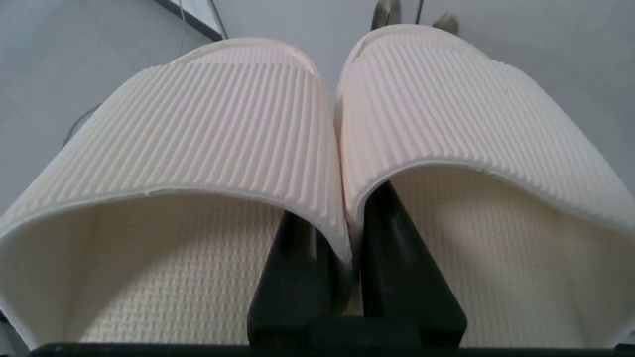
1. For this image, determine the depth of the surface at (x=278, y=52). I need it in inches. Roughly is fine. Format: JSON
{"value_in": 7}
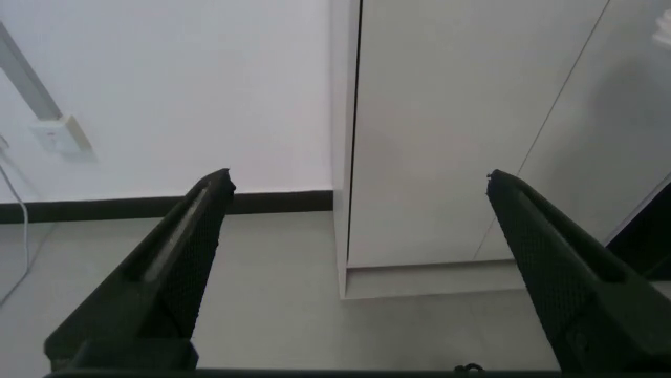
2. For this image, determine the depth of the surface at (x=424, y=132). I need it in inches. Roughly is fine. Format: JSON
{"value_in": 18}
